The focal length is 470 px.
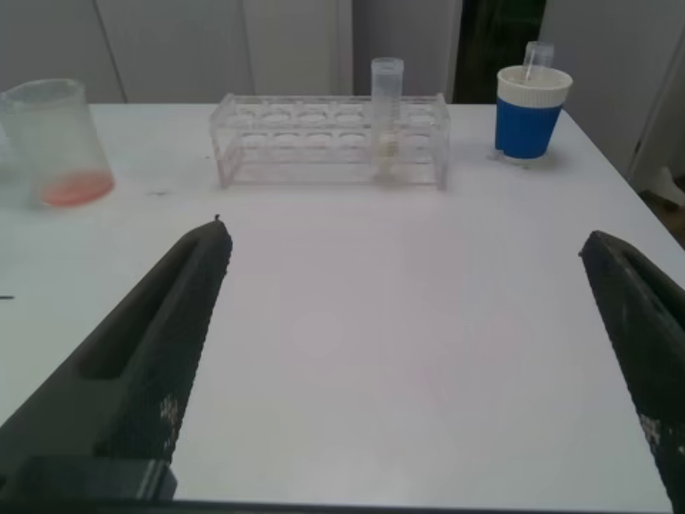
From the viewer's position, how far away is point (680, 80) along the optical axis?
4.483ft

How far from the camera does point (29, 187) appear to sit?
51.2 cm

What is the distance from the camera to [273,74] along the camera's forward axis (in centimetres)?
131.5

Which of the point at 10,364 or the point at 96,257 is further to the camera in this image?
the point at 96,257

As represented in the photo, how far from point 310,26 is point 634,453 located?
1.087 m

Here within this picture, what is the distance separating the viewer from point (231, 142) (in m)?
0.483

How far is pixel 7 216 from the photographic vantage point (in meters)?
0.467

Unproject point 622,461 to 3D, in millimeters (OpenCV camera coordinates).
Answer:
(156, 114, 245)

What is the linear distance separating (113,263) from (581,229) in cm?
41.5

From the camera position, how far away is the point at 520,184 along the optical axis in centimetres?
47.9

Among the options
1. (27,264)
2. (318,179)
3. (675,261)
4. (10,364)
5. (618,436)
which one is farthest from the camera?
(318,179)

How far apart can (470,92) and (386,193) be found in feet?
7.255

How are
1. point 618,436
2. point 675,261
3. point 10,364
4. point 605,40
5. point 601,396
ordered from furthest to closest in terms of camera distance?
point 605,40
point 675,261
point 10,364
point 601,396
point 618,436

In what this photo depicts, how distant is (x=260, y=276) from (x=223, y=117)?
0.641ft

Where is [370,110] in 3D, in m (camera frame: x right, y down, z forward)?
(0.031, -0.162, 0.513)

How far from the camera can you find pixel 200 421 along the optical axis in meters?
0.280

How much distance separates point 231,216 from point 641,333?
40.4 cm

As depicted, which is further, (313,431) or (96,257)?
(96,257)

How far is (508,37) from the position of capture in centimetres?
235.9

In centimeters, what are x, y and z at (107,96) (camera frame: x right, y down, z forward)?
(-70.5, -48.3, 143.1)

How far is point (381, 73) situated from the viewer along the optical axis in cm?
44.3

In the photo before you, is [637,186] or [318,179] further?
[637,186]

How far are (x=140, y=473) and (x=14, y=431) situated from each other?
0.071 feet
